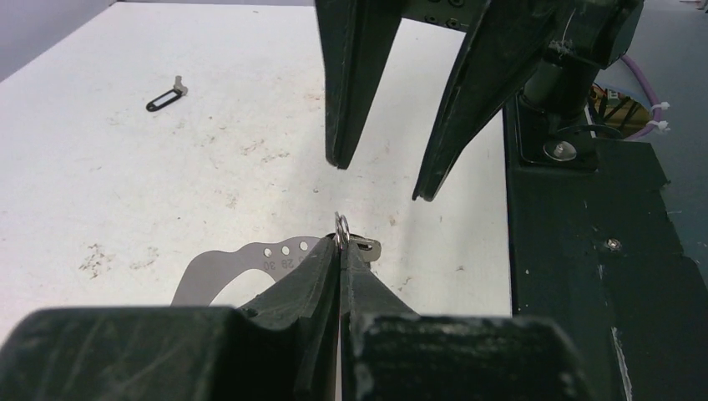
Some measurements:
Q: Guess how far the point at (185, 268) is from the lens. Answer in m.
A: 0.305 m.
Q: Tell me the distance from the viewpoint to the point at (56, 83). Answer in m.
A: 0.514 m.
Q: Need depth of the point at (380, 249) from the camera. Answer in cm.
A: 30.1 cm.
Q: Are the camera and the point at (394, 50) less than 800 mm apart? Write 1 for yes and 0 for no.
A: 1
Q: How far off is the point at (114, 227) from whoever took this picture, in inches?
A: 13.3 in.
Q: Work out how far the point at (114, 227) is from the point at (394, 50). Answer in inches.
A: 16.0 in.
